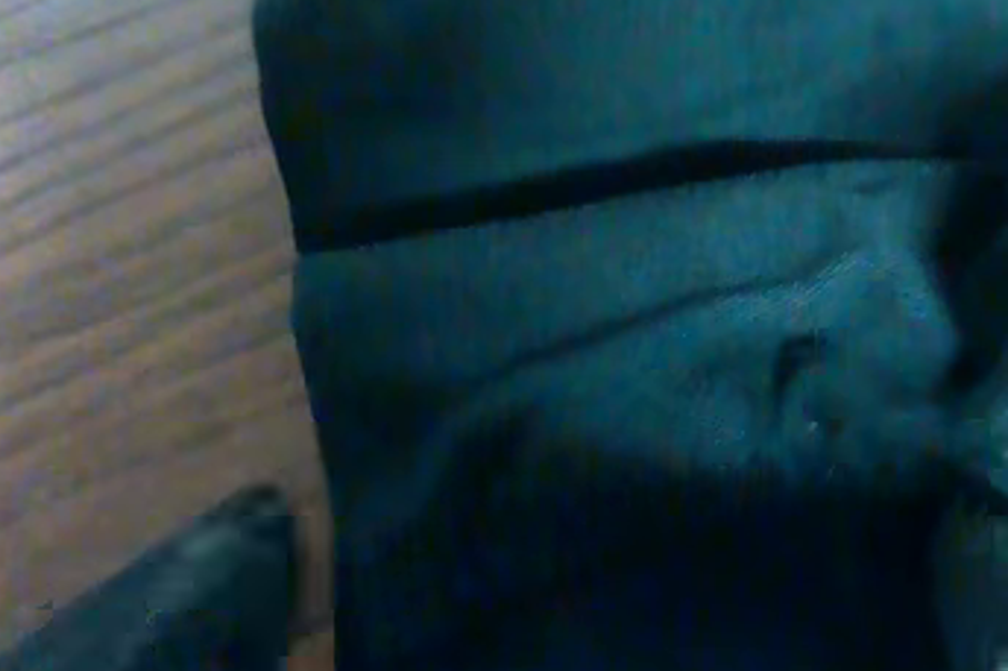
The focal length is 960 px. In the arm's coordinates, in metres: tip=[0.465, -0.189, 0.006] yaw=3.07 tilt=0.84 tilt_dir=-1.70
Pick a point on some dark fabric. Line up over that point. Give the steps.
Dark fabric: at (903, 112)
Where the gripper would land: (615, 538)
Offset right in the image ≈ 0.035 m
Offset up in the image ≈ 0.050 m
Image right, in the arm's axes = (cos(yaw), sin(yaw)) = (cos(3.07), sin(3.07)) = (-0.997, 0.072)
Image up, in the arm's axes = (-sin(yaw), cos(yaw)) = (-0.072, -0.997)
Move = offset right × image right + offset up × image up = 0.035 × (-0.997, 0.072) + 0.050 × (-0.072, -0.997) = (-0.038, -0.047) m
New position = tip + move = (0.465, -0.189) + (-0.038, -0.047) = (0.427, -0.236) m
Distance to move = √((-0.038)² + (-0.047)²) = 0.060 m
Already lined up (within 0.02 m)? 0.060 ≥ 0.02, so no
